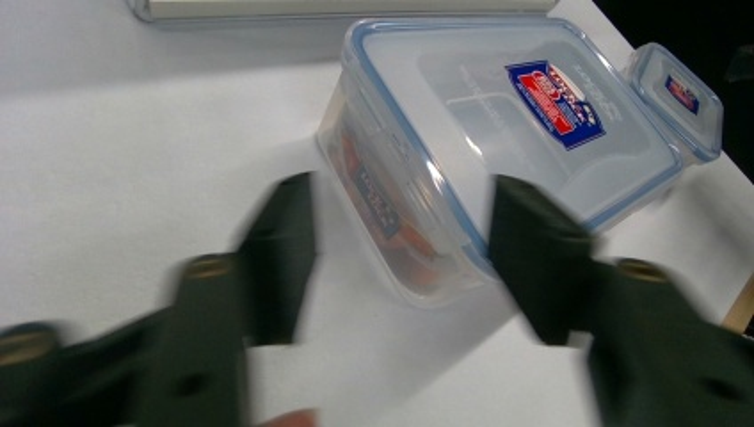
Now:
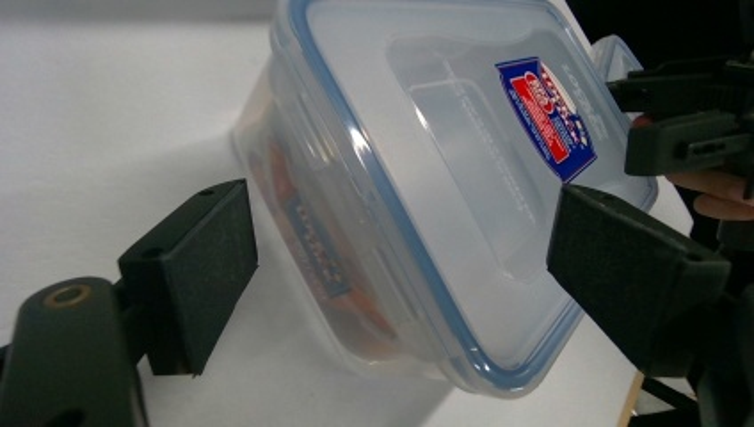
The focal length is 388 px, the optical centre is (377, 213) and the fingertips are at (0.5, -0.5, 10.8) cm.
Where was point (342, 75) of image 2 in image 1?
[387, 77]
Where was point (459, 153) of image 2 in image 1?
[475, 130]
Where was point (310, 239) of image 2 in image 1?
[371, 196]
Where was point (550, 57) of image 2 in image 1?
[561, 60]
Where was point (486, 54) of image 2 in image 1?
[498, 61]
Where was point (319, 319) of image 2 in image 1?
[381, 263]
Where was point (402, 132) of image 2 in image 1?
[429, 109]
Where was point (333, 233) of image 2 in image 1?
[387, 185]
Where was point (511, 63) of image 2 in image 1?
[520, 65]
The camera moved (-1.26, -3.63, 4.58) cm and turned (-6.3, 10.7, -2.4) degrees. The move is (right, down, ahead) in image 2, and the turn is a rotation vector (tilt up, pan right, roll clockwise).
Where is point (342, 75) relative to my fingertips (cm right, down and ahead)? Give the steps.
Match in image 1: (387, 77)
Lens distortion: small
Without the rotation = (387, 77) rotated by (6.3, -10.7, 2.4) degrees = (320, 24)
Shift in y = 24 - 75 = -51 px
Pixels from centre = 24 - 213 = -189 px
Depth = (focal length * move down - pixels from centre * move ahead) / shift = (388 * (-3.63) - (-189) * 4.58) / (-51) = (-1408.44 - (-865.62)) / (-51) = -542.82 / (-51) = 10.6 cm
Right of the camera = (x - centre x) * depth / focal length = (342 - 377) * 10.6 / 388 = -1.0 cm
Down from the camera = (y - centre y) * depth / focal length = (75 - 213) * 10.6 / 388 = -3.8 cm
Offset = (right, down, depth) - fingertips = (-1.0, -3.8, 10.6) - (0.5, -0.5, 10.8) = (-1.5, -3.3, -0.2) cm
Between the fingers? no
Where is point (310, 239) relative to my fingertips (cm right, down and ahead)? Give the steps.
Match in image 1: (371, 196)
Lens distortion: small
Without the rotation = (371, 196) rotated by (6.3, -10.7, 2.4) degrees = (299, 150)
Shift in y = 150 - 239 = -89 px
Pixels from centre = 150 - 213 = -63 px
Depth = (focal length * move down - pixels from centre * move ahead) / shift = (388 * (-3.63) - (-63) * 4.58) / (-89) = (-1408.44 - (-288.54)) / (-89) = -1119.9 / (-89) = 12.6 cm
Right of the camera = (x - centre x) * depth / focal length = (310 - 377) * 12.6 / 388 = -2.2 cm
Down from the camera = (y - centre y) * depth / focal length = (239 - 213) * 12.6 / 388 = 0.8 cm
Offset = (right, down, depth) - fingertips = (-2.2, 0.8, 12.6) - (0.5, -0.5, 10.8) = (-2.7, 1.3, 1.8) cm
Between the fingers? maybe
